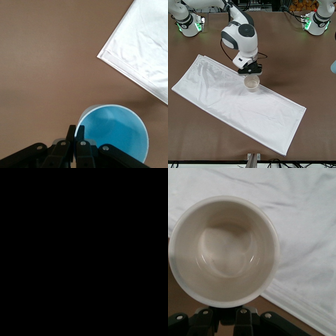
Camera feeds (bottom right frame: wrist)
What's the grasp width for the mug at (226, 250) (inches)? The breadth of the mug at (226, 250) is about 4 inches.
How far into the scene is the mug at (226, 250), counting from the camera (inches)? From where the picture was taken, the mug at (226, 250) is about 8 inches away.
